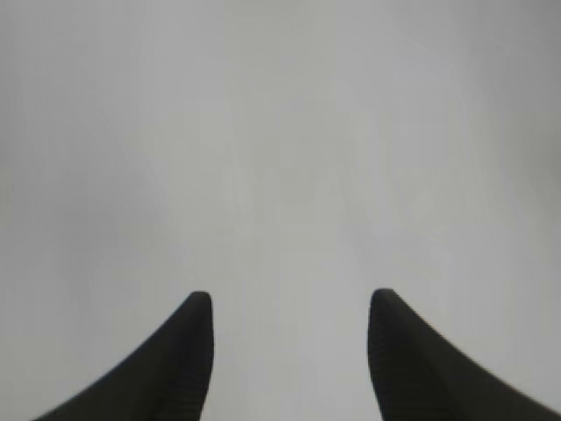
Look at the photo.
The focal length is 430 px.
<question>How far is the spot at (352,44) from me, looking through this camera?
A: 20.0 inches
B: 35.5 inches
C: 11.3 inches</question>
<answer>C: 11.3 inches</answer>
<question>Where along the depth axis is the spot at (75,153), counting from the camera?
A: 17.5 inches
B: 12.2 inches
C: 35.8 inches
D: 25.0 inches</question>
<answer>B: 12.2 inches</answer>
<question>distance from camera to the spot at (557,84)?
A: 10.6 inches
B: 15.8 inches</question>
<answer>A: 10.6 inches</answer>
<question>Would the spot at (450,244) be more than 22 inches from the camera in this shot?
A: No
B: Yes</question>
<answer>A: No</answer>
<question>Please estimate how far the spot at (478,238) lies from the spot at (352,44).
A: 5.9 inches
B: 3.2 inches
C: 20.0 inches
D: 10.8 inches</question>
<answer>A: 5.9 inches</answer>
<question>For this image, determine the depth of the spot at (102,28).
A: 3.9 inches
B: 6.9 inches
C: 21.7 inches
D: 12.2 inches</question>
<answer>D: 12.2 inches</answer>
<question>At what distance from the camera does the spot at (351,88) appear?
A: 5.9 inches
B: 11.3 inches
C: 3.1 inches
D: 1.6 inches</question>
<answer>B: 11.3 inches</answer>
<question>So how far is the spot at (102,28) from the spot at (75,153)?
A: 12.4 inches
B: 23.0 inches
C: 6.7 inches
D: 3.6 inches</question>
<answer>D: 3.6 inches</answer>
